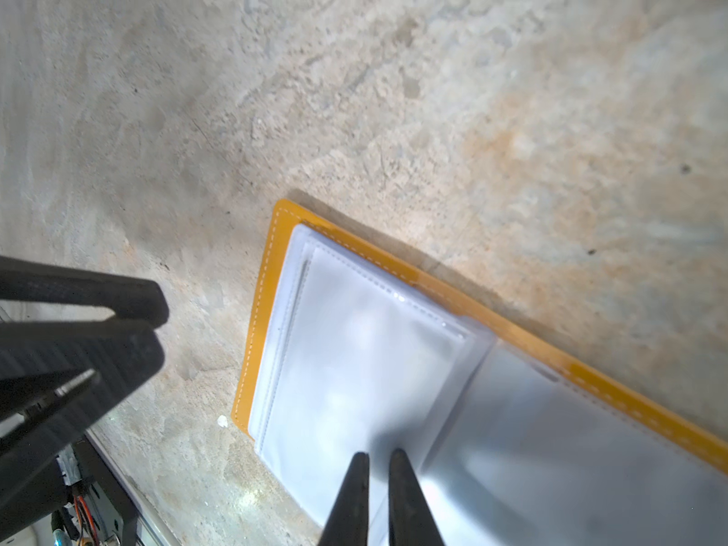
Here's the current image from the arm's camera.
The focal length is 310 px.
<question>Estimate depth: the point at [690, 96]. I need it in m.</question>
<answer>0.062 m.</answer>
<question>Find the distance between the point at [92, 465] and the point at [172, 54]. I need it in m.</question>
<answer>0.301 m.</answer>
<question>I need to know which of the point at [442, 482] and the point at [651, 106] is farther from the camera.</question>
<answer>The point at [442, 482].</answer>
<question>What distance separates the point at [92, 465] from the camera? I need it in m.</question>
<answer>0.257 m.</answer>
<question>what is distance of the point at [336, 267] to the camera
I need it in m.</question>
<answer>0.108 m.</answer>
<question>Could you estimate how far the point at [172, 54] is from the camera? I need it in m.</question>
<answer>0.147 m.</answer>
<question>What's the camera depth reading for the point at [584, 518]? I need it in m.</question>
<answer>0.077 m.</answer>
